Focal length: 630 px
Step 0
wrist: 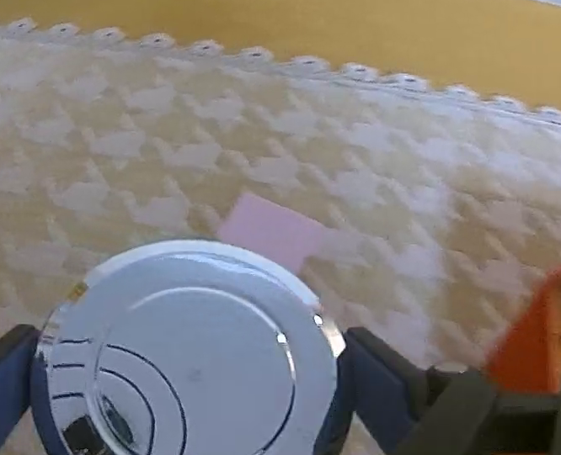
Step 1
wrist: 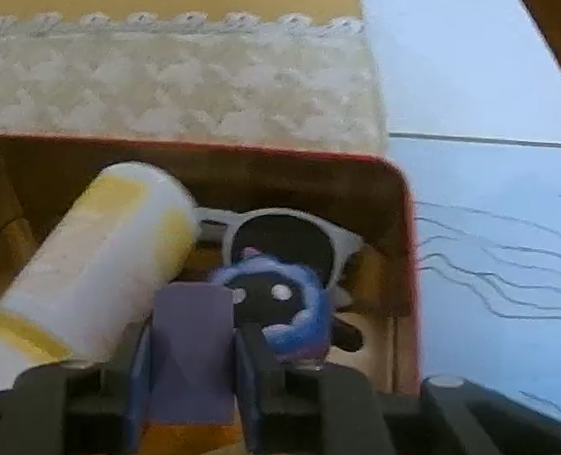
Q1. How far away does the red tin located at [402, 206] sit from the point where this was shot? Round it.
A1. about 9 inches

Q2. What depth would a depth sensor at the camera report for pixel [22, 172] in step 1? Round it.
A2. about 10 inches

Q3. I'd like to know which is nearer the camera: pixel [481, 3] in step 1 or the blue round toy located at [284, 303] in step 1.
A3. the blue round toy located at [284, 303] in step 1

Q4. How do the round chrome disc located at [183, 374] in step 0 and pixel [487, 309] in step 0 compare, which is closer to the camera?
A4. the round chrome disc located at [183, 374] in step 0

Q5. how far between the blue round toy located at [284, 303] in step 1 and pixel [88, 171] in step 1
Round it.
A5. about 4 inches

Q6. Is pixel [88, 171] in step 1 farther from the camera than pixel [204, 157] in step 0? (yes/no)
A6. no

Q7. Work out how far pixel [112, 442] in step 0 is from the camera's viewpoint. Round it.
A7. about 4 inches

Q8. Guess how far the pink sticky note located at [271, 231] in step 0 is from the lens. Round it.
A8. about 11 inches

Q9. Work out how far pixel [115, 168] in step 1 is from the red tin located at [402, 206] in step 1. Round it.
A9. about 4 inches

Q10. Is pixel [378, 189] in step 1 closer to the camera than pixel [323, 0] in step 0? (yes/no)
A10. yes

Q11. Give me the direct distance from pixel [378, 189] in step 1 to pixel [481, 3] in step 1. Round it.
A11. about 11 inches

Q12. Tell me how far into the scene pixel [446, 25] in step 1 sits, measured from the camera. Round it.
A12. about 16 inches

